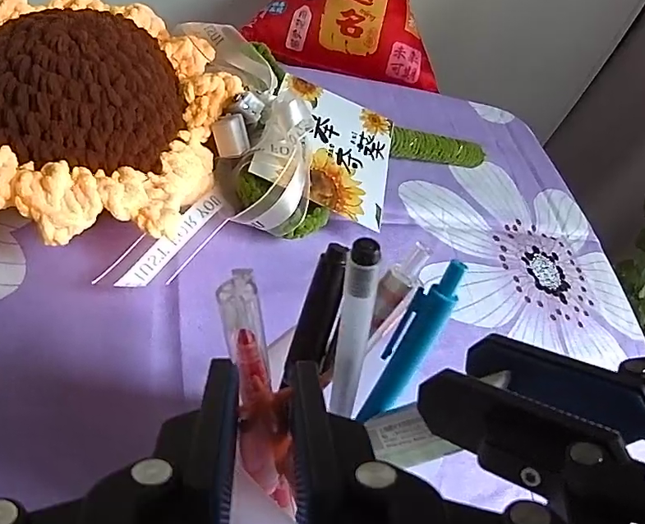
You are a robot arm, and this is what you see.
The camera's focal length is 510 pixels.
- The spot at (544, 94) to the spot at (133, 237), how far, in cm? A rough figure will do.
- approx 82 centimeters
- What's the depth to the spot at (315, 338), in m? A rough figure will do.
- 0.15 meters from the camera.
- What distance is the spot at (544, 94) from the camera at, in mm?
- The camera is 826 millimeters from the spot at (544, 94).
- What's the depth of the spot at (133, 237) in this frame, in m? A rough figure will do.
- About 0.26 meters from the camera.
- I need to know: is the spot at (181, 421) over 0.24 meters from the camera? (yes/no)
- no
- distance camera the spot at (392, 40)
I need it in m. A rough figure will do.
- About 0.47 meters.
